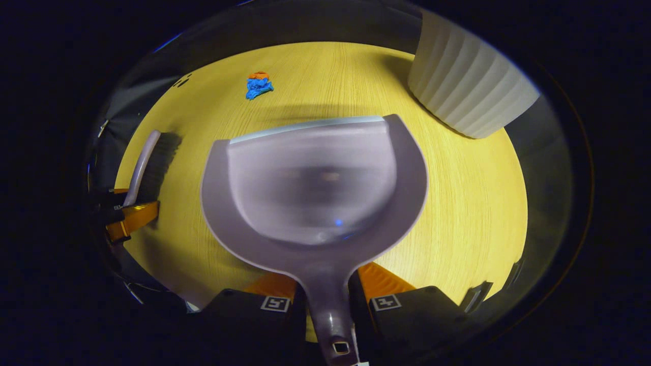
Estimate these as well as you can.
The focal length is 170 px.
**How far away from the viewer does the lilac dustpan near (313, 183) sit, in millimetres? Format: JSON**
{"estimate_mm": 145}

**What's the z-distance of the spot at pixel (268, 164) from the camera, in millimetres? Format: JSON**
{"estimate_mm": 150}

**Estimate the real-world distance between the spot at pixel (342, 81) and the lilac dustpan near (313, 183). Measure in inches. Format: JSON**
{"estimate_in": 7.3}

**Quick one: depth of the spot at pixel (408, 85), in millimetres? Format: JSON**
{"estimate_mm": 177}

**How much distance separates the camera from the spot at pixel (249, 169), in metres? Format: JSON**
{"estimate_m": 0.150}

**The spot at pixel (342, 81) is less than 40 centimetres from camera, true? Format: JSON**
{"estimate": true}

